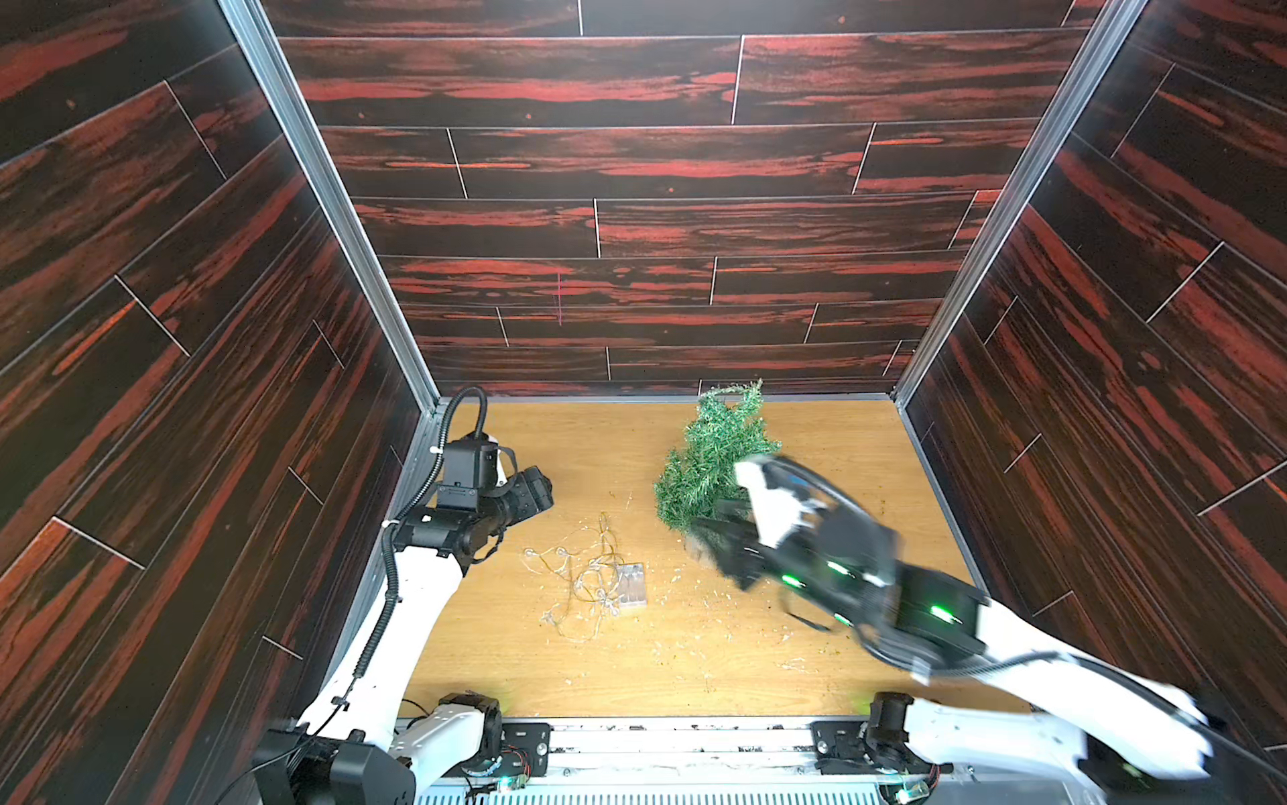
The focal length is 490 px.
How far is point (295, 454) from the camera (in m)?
0.791
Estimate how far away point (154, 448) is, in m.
0.559
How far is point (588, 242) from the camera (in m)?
0.924
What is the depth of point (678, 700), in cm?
80.0
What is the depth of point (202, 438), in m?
0.619
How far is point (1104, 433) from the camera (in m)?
0.706
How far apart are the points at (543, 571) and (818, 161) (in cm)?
87.2
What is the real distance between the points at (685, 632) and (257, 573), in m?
0.669
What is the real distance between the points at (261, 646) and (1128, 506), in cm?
123.7
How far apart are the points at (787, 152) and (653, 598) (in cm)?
80.0
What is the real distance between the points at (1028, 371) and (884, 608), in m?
0.671
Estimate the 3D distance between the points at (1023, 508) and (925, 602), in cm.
58.7
